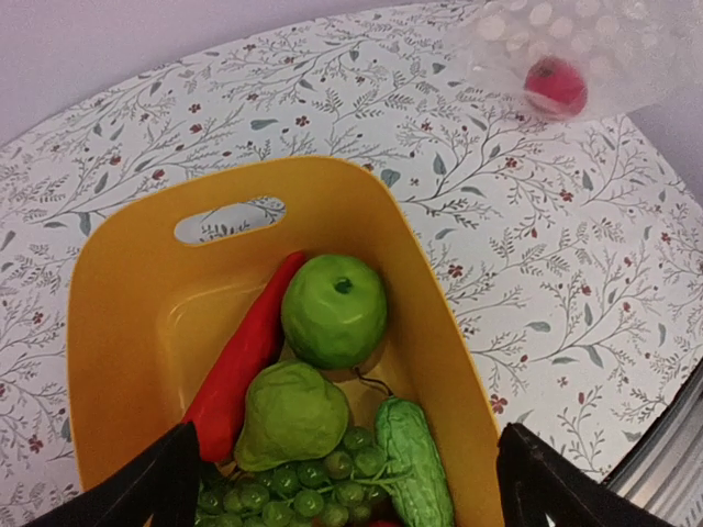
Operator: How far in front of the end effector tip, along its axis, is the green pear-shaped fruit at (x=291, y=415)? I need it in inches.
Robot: About 3.1in.
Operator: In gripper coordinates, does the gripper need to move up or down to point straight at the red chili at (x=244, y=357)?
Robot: Down.
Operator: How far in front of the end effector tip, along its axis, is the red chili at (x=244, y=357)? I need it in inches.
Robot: About 5.2in.
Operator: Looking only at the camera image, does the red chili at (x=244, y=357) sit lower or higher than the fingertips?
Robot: Higher.
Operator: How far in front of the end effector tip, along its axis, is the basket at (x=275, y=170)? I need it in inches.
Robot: About 6.7in.
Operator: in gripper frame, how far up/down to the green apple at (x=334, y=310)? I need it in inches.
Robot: 1.6in down.
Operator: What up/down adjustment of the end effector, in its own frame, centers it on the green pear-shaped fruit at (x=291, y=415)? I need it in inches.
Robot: 3.1in down.
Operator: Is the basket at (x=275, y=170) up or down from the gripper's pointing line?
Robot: Up.
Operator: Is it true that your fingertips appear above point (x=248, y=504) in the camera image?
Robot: Yes.
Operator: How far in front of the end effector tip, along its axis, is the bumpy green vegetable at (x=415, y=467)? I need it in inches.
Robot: About 2.9in.
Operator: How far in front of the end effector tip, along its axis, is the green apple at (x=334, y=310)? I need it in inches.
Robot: About 5.2in.
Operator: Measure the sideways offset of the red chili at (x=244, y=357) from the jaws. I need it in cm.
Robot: 7.3cm left.
